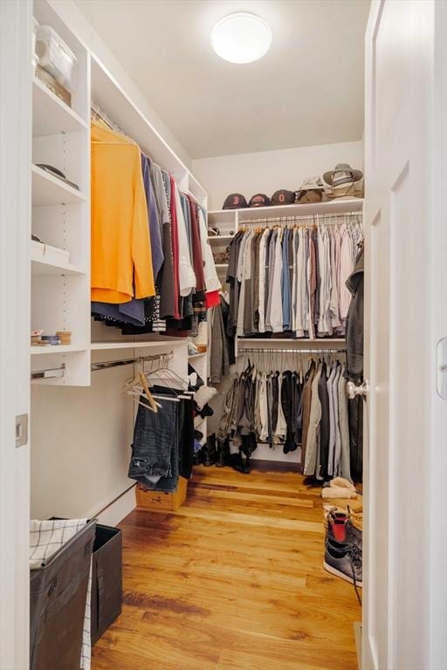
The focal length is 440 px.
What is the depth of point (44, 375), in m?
1.56
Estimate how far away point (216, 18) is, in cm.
214.8
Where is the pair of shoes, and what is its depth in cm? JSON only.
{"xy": [344, 562], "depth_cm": 198.2}
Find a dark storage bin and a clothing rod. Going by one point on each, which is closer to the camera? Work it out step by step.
Dark storage bin: at (106, 579), depth ≈ 165.4 cm
Clothing rod: at (291, 351), depth ≈ 343.9 cm
Depths: 165.4 < 343.9
Closer: dark storage bin
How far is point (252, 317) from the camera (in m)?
3.13
